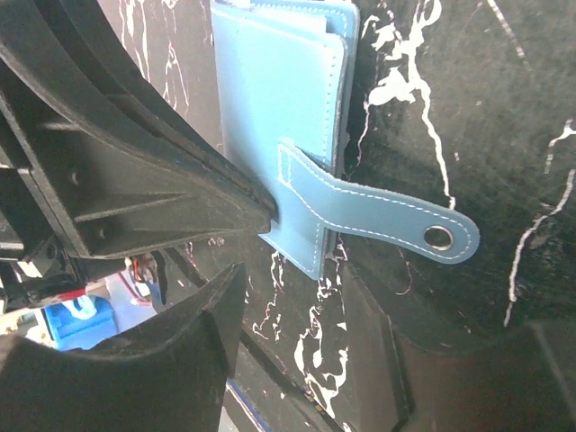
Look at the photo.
<question>How far does the TCP still need to travel forward to reach the level of the wallet? Measure in cm. No need to be exact. Don't use digits.</question>
<answer>six centimetres</answer>
